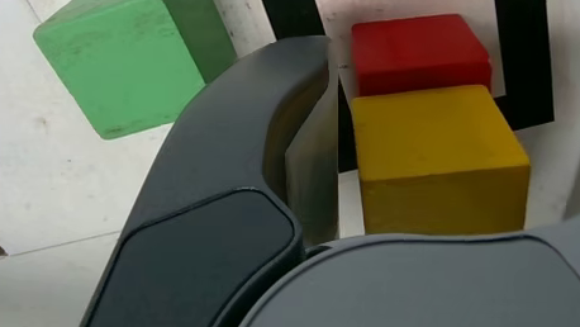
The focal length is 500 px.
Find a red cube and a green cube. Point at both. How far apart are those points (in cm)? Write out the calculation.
Red cube: at (418, 53), depth: about 15.3 cm
Green cube: at (132, 46), depth: about 14.1 cm
Difference in the image plane: about 8.4 cm
Depth difference = 15.3 - 14.1 = 1.2 cm
Distance = sqrt(difference in the image plane^2 + depth difference^2) = sqrt(8.4^2 + 1.2^2) = 8.5 cm
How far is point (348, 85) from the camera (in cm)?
18.9
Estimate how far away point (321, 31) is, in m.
0.18
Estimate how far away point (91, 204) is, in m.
0.22
